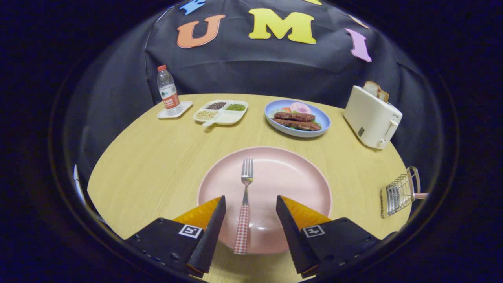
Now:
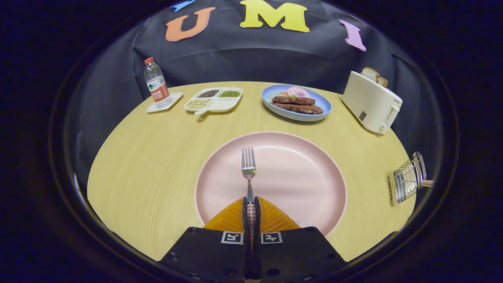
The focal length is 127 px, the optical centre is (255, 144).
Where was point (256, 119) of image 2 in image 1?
[258, 134]
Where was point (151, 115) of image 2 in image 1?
[161, 121]
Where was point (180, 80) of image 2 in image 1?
[191, 88]
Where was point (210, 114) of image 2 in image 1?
[216, 126]
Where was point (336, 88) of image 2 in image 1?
[340, 102]
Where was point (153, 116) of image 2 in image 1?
[163, 122]
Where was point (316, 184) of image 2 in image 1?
[305, 194]
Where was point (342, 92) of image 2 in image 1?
[344, 106]
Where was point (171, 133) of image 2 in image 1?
[180, 141]
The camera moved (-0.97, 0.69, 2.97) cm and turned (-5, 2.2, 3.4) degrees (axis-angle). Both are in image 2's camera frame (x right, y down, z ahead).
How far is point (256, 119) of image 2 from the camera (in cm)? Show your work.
In image 1: (258, 134)
Lens distortion: small
Without the rotation = (258, 134) rotated by (5, -2.2, -3.4) degrees = (252, 123)
Disparity in x = 252 - 256 = -4 px, too small to triangulate
Depth by eye: about 28.8 cm
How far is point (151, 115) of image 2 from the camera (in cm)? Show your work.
In image 1: (161, 121)
Lens distortion: too large to triangulate
Depth by eye: about 31.6 cm
